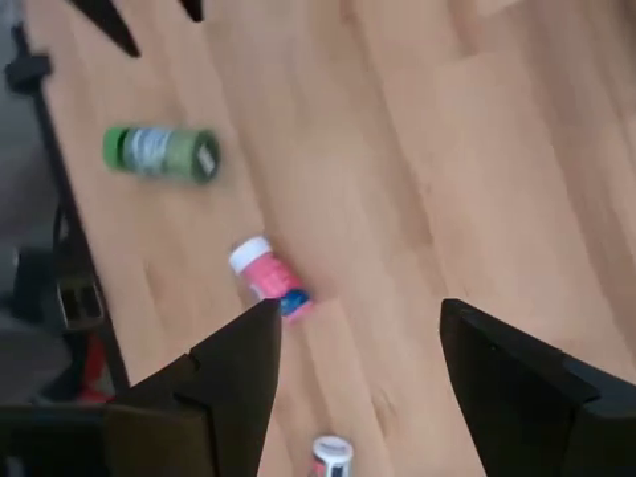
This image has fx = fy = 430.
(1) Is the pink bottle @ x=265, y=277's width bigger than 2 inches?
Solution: No.
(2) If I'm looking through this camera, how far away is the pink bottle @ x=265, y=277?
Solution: 36.1 centimetres.
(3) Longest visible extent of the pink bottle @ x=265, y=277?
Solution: 8.0 centimetres.
